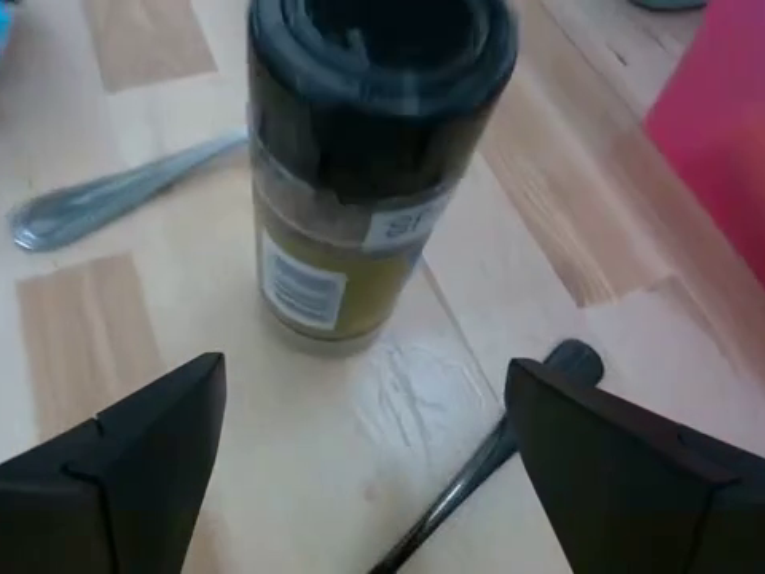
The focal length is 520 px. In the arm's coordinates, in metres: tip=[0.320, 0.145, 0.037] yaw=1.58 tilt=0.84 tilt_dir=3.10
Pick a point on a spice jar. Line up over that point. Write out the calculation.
Spice jar: at (372, 166)
Where the gripper would land: (347, 429)
Gap right in the picture ≈ -0.005 m, ignoring height (the point only appears right of the landing spot because of the viewpoint)
Gap up in the picture ≈ 0.021 m
Picture right, in the arm's axes = (cos(yaw), sin(yaw)) = (cos(1.58), sin(1.58)) = (-0.009, 1.000)
Picture up, in the arm's axes = (-sin(yaw), cos(yaw)) = (-1.000, -0.009)
Move = gap right * picture right + gap up * picture up = -0.005 * (-0.009, 1.000) + 0.021 * (-1.000, -0.009) = (-0.021, -0.005) m
Goal = tip + move = (0.320, 0.145) + (-0.021, -0.005) = (0.299, 0.140) m
Length of the move = sqrt((-0.021)^2 + (-0.005)^2) = 0.022 m
Lined up before the move (within 0.02 m)? 0.022 >= 0.02, so no
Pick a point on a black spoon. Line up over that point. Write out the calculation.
Black spoon: at (480, 464)
Where the gripper would land: (347, 429)
Gap right in the picture ≈ 0.040 m
Gap up in the picture ≈ -0.009 m
Picture right, in the arm's axes = (cos(yaw), sin(yaw)) = (cos(1.58), sin(1.58)) = (-0.009, 1.000)
Picture up, in the arm's axes = (-sin(yaw), cos(yaw)) = (-1.000, -0.009)
Move = gap right * picture right + gap up * picture up = 0.040 * (-0.009, 1.000) + (-0.009) * (-1.000, -0.009) = (0.009, 0.040) m
Goal = tip + move = (0.320, 0.145) + (0.009, 0.040) = (0.329, 0.185) m
Length of the move = sqrt(0.009^2 + 0.040^2) = 0.041 m
Lined up before the move (within 0.02 m)? 0.041 >= 0.02, so no
